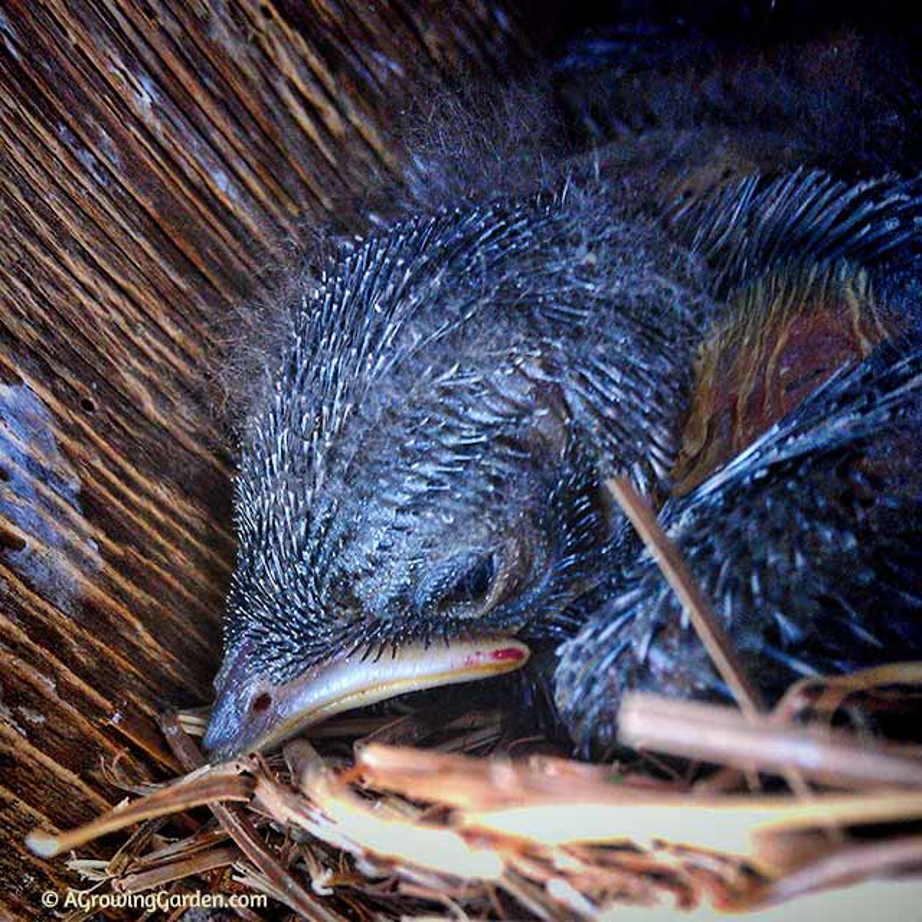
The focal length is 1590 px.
Find the distance between the straw piece seen at (689, 595) and the camera.
7.6 centimetres
Would you mind estimating how wide the straw piece seen at (689, 595) is?
0.1 centimetres
